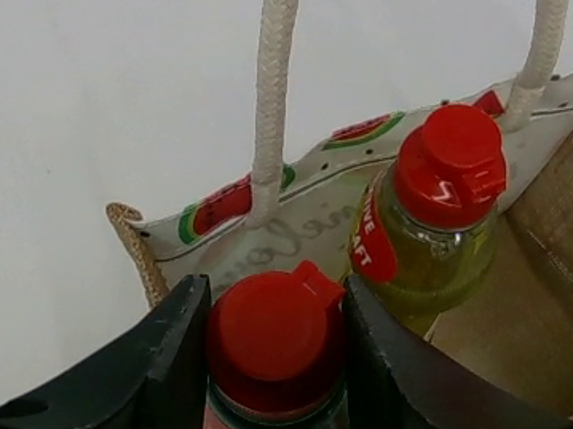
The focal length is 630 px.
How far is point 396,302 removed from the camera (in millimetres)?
198

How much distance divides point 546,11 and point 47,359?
29.5 cm

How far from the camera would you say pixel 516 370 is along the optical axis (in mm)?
333

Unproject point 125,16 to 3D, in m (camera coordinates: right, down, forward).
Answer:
(-0.121, -0.148, 0.461)

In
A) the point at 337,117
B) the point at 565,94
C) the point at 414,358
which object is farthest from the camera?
the point at 337,117

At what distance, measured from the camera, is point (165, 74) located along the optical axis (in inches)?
17.11

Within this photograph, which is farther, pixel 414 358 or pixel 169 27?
pixel 169 27

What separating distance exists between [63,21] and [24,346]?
0.248 meters

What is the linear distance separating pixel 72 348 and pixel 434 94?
0.281m

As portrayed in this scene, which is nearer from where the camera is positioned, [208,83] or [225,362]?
[225,362]

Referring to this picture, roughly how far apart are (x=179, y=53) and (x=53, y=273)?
0.592 ft

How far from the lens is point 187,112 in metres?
0.419

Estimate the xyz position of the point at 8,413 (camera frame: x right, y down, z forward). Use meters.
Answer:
(-0.033, 0.023, 0.072)

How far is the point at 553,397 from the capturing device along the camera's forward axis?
32.6 cm

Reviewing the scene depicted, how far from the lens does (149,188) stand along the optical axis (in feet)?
1.285

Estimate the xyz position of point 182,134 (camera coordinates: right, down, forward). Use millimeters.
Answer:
(-69, -53, 410)

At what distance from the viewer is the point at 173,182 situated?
393mm

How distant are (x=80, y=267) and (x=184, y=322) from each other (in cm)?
27.5

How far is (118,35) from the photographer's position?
0.452 meters

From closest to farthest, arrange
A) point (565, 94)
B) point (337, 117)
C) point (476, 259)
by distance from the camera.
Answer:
point (476, 259) → point (565, 94) → point (337, 117)

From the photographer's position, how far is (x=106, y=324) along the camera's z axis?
0.350m

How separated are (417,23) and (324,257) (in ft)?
0.777

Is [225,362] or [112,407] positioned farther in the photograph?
[225,362]
